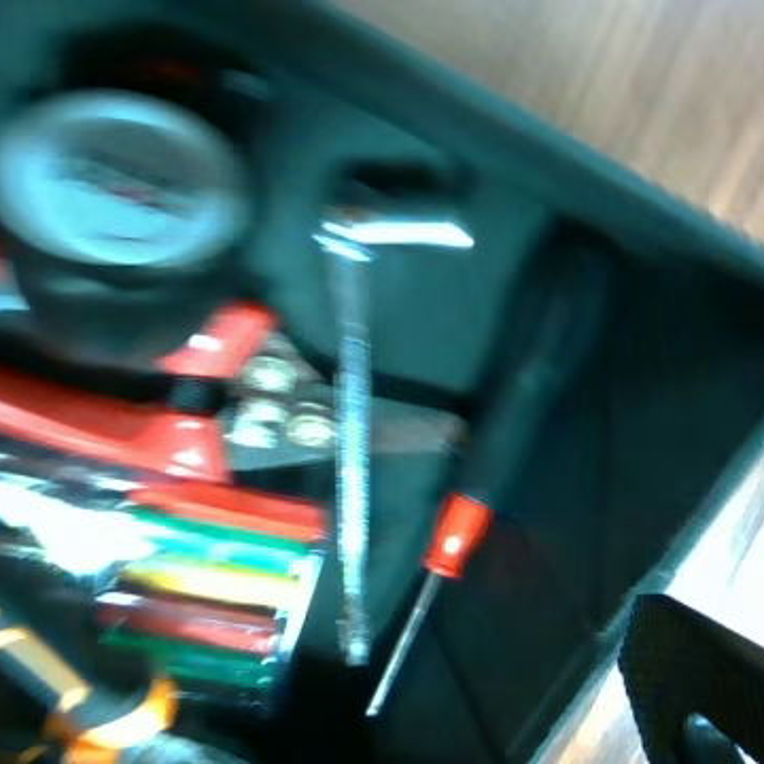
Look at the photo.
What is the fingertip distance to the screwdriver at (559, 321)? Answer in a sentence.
The screwdriver at (559, 321) sits 12.1cm from the gripper's fingertips.
